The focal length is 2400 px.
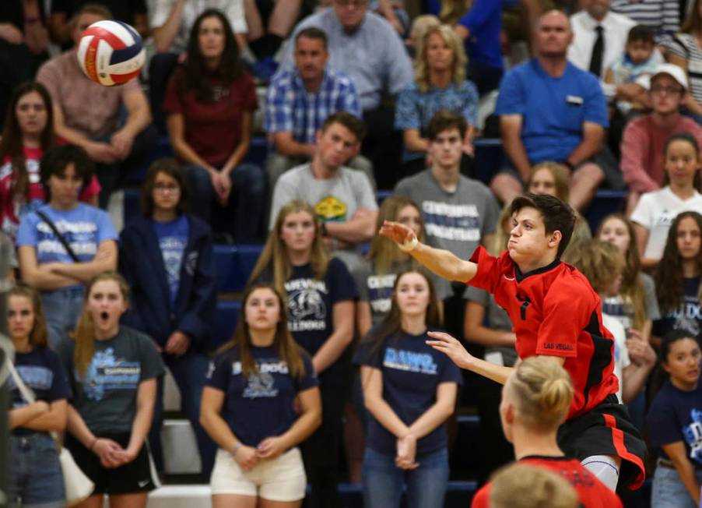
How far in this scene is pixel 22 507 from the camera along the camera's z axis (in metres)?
14.8

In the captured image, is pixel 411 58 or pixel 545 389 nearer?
pixel 545 389

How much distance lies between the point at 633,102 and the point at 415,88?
2.15 meters

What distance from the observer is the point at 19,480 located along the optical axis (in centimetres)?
1485

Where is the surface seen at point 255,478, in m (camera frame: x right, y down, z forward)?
(-0.61, 1.44, 15.38)

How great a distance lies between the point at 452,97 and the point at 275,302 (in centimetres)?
483

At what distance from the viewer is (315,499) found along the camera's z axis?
16266 millimetres

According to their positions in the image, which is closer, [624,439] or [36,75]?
[624,439]

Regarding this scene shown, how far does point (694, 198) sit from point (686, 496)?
348 cm

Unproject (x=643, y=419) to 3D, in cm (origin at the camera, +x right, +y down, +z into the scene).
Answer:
(204, 115, 1672)

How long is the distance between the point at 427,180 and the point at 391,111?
2.84 m

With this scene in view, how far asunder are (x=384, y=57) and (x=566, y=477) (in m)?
12.7

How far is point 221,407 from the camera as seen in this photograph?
15812 millimetres

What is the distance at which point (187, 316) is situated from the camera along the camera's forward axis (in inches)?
677

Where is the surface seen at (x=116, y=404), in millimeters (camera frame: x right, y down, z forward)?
(-1550, 995, 15852)

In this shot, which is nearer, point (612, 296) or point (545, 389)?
point (545, 389)

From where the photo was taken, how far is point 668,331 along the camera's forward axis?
55.9ft

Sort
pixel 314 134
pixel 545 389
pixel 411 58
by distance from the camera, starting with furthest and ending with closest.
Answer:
pixel 411 58
pixel 314 134
pixel 545 389

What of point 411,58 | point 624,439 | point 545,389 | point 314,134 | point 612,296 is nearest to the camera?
point 545,389

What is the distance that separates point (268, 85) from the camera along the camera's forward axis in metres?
23.5

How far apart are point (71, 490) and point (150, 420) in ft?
3.70

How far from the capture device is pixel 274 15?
2359cm

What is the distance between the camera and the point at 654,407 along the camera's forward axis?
15852 millimetres
